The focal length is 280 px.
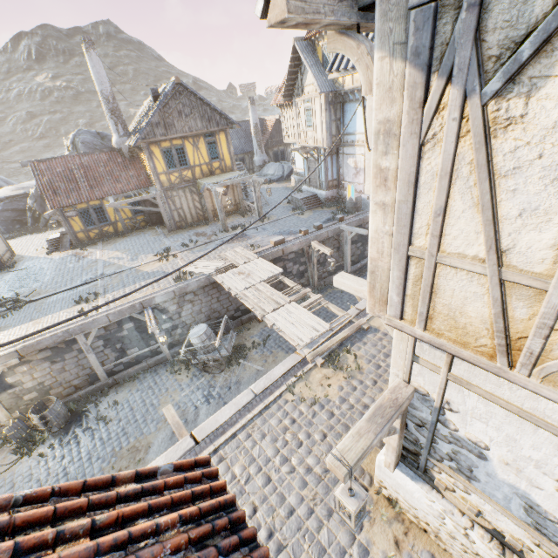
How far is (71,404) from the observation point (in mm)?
11844

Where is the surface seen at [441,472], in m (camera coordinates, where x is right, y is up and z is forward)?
(2.44, -2.91, 4.18)

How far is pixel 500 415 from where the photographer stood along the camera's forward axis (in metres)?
3.04

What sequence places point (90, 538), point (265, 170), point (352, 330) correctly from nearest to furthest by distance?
point (90, 538)
point (352, 330)
point (265, 170)

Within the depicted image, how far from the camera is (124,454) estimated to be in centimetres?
998

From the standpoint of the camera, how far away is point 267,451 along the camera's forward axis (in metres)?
6.21

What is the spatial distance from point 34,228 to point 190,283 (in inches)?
921

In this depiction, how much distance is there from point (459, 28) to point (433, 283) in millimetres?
1955

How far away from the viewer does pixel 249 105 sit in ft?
96.8

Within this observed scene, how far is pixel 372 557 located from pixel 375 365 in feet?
13.3

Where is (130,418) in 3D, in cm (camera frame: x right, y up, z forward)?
(-597, -562, 1120)

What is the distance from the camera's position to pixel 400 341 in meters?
4.43

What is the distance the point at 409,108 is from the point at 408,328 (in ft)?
7.16

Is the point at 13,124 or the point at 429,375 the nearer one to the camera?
the point at 429,375

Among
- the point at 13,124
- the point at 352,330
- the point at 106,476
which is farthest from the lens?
the point at 13,124

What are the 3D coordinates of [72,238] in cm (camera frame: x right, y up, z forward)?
(-1469, 289, 1988)

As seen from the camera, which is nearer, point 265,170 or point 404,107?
point 404,107

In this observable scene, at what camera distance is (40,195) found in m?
25.7

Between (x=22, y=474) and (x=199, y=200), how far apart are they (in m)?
16.9

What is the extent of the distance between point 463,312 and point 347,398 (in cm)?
517

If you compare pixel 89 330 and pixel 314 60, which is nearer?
pixel 89 330

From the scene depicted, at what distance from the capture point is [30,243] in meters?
22.7

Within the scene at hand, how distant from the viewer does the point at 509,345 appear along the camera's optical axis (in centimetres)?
246
